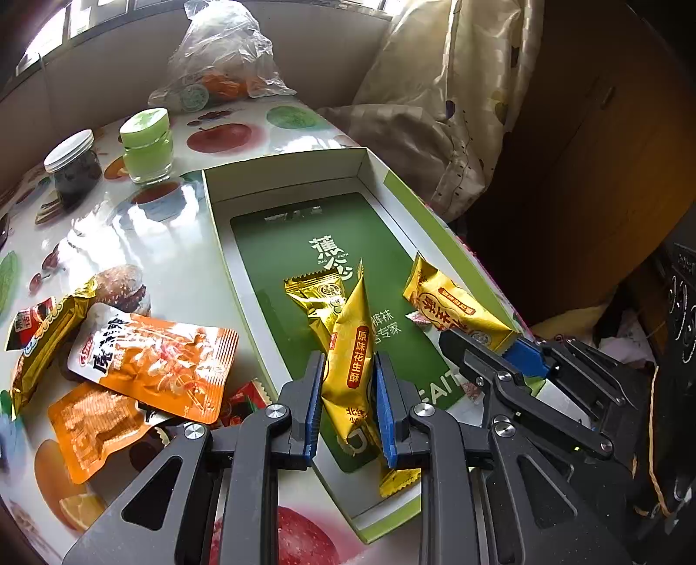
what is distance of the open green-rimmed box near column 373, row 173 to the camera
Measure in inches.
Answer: Roughly 8.9 inches.
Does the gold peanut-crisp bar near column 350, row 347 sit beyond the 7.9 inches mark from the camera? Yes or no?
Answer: No.
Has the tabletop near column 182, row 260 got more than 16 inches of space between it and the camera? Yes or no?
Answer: No.
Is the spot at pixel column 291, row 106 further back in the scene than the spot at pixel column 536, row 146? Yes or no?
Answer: No.
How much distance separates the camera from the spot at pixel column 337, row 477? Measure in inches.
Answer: Close to 4.6 inches.
